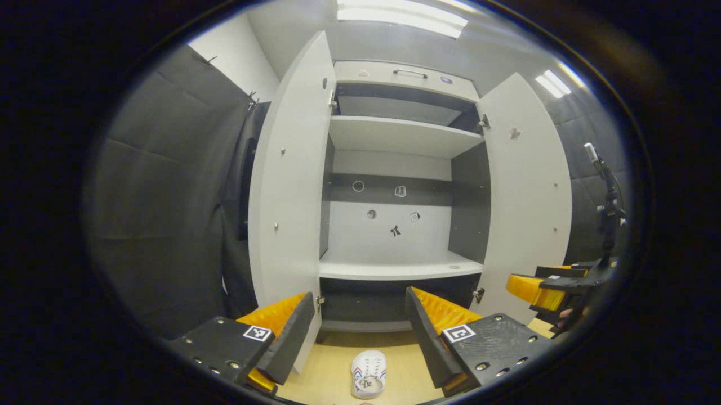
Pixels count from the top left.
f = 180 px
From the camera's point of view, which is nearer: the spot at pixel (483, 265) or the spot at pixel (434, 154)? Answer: the spot at pixel (483, 265)
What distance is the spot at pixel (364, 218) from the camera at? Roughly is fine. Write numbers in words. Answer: forty-two centimetres
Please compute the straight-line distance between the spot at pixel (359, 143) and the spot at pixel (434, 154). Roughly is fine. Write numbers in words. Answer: nineteen centimetres
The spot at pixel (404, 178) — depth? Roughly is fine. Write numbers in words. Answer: forty-two centimetres
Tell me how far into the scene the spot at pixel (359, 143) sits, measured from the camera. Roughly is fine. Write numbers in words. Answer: thirty-seven centimetres
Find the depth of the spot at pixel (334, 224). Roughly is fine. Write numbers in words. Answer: forty-two centimetres
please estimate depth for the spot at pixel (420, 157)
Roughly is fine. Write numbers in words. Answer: forty-two centimetres
